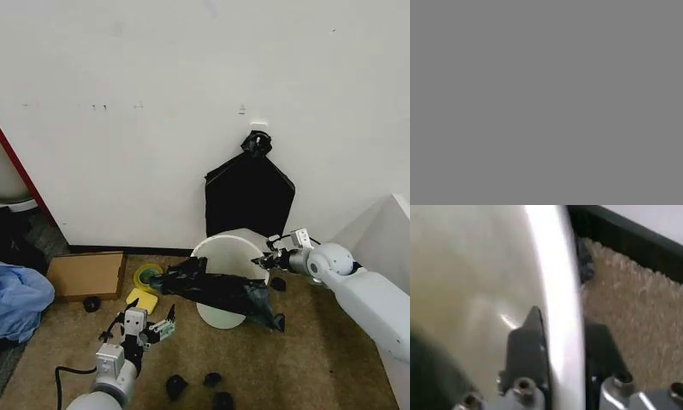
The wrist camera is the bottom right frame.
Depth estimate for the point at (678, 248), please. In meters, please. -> Depth: 0.314 m.
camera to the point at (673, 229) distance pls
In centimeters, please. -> I'd say 30.3 cm.
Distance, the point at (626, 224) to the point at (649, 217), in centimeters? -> That's roughly 2.9 cm.
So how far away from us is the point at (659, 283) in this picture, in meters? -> Roughly 0.354 m.
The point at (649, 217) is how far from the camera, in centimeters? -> That's 30.9 cm.
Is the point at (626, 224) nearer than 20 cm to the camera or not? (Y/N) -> N.
